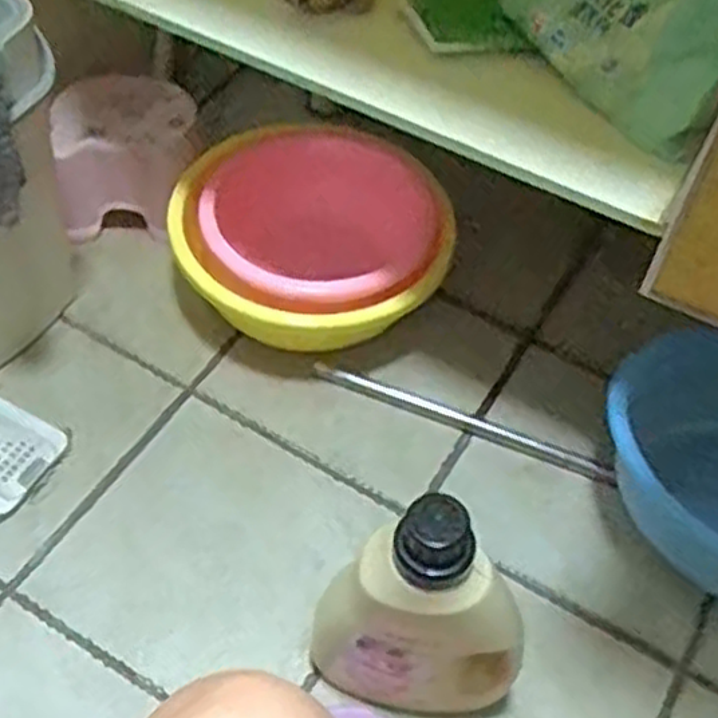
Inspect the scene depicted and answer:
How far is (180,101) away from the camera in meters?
1.15

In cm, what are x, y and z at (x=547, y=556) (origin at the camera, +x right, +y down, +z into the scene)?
(19.9, 21.1, 96.4)

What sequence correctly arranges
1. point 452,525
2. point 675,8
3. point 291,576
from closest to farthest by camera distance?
point 452,525 → point 675,8 → point 291,576

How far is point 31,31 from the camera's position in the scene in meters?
0.83

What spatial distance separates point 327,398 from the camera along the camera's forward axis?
109.5cm

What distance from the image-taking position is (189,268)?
3.499ft

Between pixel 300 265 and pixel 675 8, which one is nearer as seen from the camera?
pixel 675 8

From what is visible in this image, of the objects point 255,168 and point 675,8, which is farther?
point 255,168

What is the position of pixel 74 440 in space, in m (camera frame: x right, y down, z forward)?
(-0.317, 0.091, 0.985)

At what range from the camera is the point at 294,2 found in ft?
2.86

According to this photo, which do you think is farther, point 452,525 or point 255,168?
point 255,168

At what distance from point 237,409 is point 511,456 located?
1.051 ft

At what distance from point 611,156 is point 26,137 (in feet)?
2.04

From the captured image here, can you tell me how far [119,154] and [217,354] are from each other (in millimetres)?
290

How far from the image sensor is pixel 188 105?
116.4 cm

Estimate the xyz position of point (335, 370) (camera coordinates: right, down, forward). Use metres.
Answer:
(-0.030, 0.015, 1.106)

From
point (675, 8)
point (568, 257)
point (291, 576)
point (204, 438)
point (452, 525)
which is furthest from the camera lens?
point (568, 257)

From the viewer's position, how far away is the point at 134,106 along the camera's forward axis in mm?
1126

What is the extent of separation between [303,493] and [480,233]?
0.39m

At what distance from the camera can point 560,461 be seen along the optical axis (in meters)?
1.04

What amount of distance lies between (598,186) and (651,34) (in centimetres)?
32.6

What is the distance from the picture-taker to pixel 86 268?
3.745 ft

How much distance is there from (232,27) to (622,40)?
1.468ft
